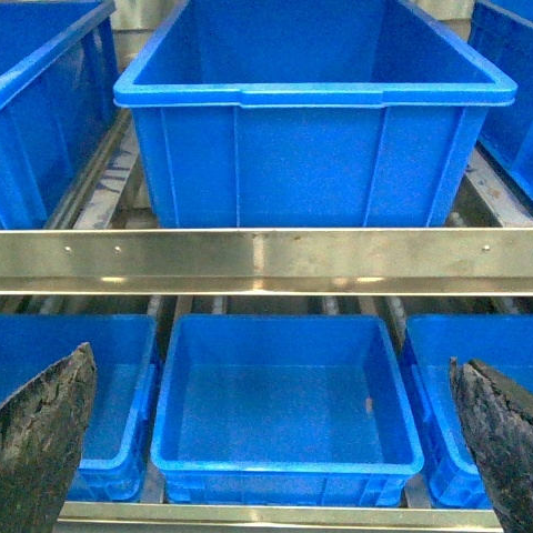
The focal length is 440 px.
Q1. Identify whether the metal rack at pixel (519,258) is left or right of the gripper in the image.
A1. right

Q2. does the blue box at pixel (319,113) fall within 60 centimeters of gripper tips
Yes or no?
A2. Yes

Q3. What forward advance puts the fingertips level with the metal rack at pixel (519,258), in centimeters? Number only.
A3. 30.7

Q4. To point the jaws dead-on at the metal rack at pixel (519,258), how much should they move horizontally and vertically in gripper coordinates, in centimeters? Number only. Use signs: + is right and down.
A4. (26.9, 13.7)

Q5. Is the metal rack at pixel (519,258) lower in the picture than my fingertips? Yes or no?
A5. No

